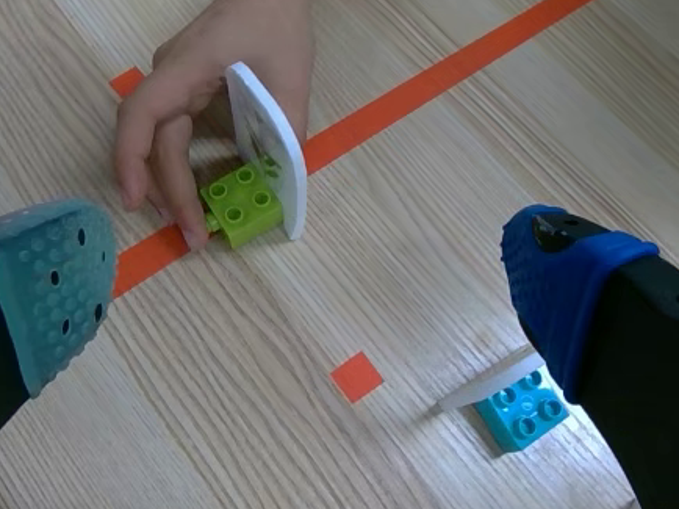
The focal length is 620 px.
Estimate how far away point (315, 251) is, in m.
0.335
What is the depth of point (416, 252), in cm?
34.3
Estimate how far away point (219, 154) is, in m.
0.353
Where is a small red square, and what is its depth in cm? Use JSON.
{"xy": [354, 378], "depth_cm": 30.8}
